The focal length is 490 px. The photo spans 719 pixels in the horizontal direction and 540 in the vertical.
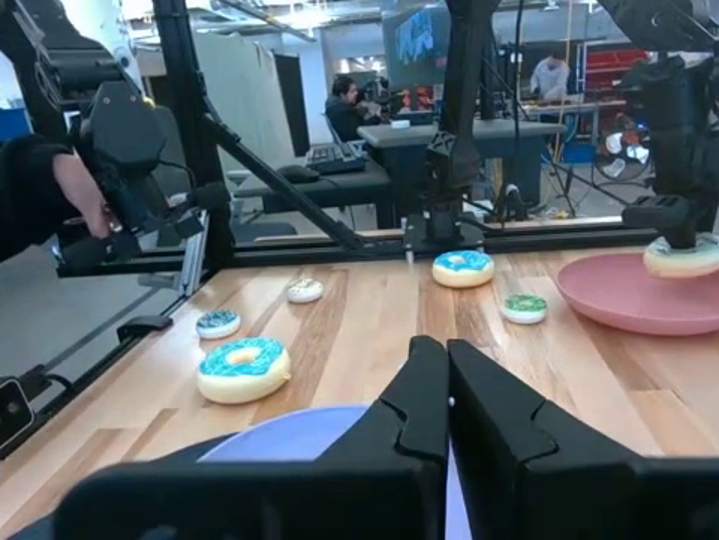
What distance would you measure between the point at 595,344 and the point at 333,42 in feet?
12.210

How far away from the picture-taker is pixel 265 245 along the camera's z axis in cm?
83.1

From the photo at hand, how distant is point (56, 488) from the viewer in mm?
354

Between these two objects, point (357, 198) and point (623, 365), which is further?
point (357, 198)

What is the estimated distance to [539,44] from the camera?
133.54 inches

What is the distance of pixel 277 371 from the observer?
0.434 meters

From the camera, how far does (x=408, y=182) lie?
3.609 ft

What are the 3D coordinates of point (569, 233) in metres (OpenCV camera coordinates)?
(0.335, -0.058, 0.751)

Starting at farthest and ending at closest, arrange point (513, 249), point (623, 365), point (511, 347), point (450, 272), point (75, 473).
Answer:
point (513, 249)
point (450, 272)
point (511, 347)
point (623, 365)
point (75, 473)

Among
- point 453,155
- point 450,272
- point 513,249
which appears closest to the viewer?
point 450,272

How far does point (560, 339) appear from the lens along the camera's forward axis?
1.538ft

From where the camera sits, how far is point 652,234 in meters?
0.706

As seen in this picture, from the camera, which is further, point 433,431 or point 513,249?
point 513,249

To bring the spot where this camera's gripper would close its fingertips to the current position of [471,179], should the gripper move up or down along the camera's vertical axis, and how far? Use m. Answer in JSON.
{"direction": "up", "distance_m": 0.152}

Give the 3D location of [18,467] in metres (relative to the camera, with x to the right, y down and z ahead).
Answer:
(-0.252, 0.147, 0.380)

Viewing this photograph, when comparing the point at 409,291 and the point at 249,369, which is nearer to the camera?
the point at 249,369

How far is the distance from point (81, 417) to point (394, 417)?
450mm

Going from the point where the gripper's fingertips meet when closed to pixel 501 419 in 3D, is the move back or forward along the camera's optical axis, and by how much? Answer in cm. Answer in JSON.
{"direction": "back", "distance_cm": 4.0}

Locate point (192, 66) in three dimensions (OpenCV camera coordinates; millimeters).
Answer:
(-230, -281, 695)

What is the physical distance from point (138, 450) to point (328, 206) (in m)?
0.788

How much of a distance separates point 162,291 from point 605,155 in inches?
144.50

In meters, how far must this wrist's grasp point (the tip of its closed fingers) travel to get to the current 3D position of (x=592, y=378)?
0.350

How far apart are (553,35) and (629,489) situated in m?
3.987

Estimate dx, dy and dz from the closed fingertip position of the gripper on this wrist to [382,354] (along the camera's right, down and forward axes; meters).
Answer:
(0.004, 0.064, 0.373)

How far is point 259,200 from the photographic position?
1.075m

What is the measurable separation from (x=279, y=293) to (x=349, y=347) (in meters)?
0.197

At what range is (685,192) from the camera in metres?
0.461
